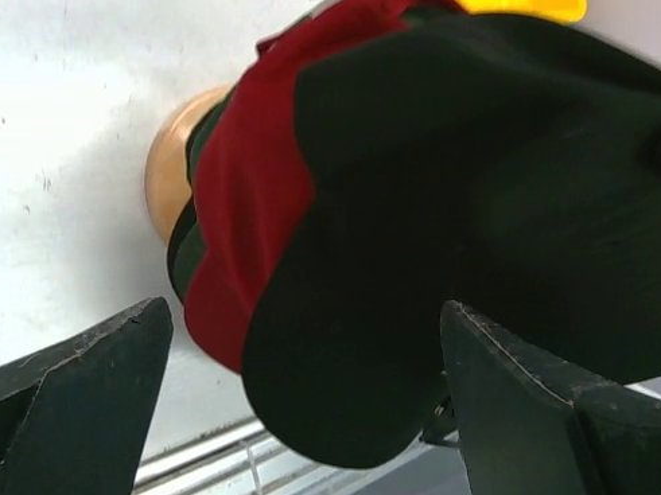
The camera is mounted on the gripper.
Input: Determine whether the surface at (230, 440) is positioned at a distance of less than 7 in from the camera.
Output: no
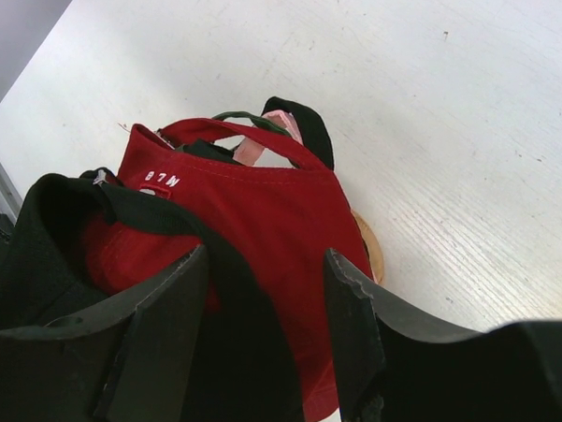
Input: Determine whether the surface at (14, 163) is positioned at a distance of less than 42 in from the camera.
Output: yes
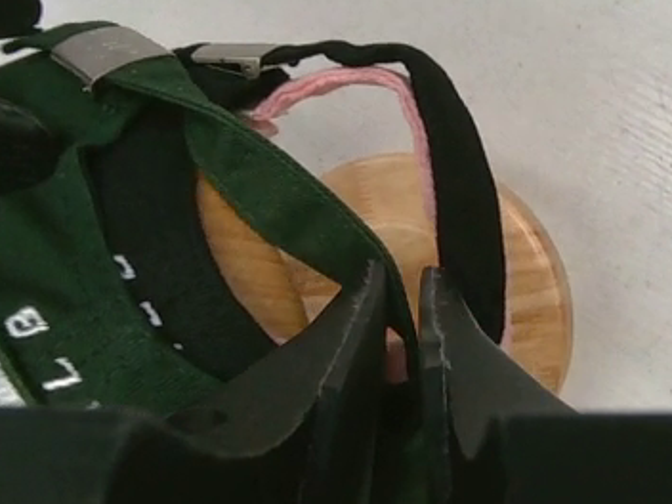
Input: Determine whether the surface at (2, 289) is positioned at a distance of less than 3 in from the camera.
Output: no
